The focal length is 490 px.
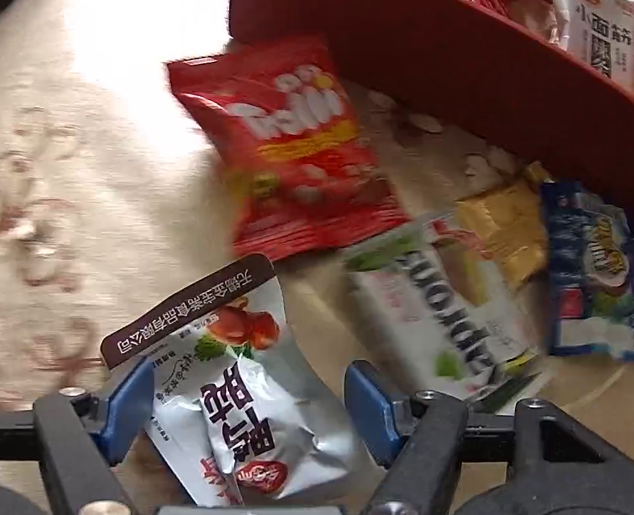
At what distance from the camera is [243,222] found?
169 millimetres

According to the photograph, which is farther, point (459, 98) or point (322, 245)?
point (459, 98)

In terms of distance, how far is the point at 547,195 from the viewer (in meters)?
0.221

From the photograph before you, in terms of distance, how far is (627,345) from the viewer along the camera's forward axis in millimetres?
196

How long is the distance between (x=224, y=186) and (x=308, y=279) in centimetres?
5.0

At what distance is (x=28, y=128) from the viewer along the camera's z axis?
0.596ft

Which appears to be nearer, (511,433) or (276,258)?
(511,433)

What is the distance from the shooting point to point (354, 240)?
18.6 centimetres

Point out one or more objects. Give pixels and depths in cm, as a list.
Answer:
- gold packet (504,226): 20.5 cm
- silver snack packet (244,411): 13.5 cm
- white-and-green packet (442,312): 17.3 cm
- red Trolli bag (297,147): 18.7 cm
- blue-and-white packet (586,279): 20.2 cm
- red box (442,62): 20.5 cm

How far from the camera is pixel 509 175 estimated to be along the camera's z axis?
23.1 centimetres

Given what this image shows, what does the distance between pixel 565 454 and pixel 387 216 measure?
0.127 meters

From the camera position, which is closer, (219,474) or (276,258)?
(219,474)

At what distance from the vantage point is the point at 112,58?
0.678 feet

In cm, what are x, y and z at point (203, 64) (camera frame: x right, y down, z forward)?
(-4.6, -8.1, 18.9)

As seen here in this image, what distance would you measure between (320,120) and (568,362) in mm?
153

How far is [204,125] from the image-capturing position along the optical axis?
18.5cm

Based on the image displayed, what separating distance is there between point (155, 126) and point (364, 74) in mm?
102

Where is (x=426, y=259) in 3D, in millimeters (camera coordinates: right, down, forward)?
(41, 1, 181)
